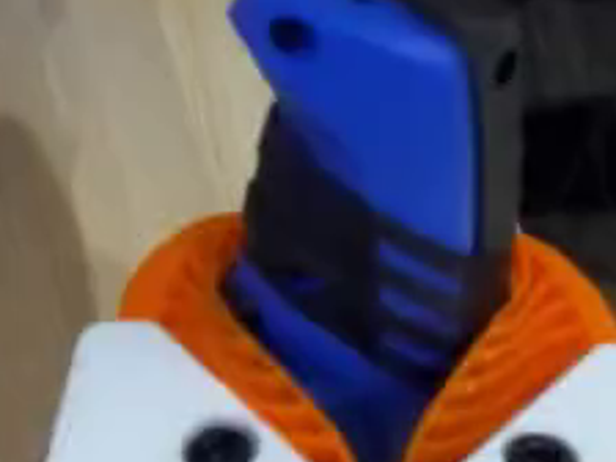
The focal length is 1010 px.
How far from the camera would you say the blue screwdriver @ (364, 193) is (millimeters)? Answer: 162 mm
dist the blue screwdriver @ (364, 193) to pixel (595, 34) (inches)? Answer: 74.4 in
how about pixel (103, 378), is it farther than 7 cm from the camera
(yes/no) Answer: Yes
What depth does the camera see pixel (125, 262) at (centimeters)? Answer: 34.7 cm
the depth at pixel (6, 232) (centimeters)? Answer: 31.8 cm
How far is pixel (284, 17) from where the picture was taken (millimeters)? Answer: 157 mm
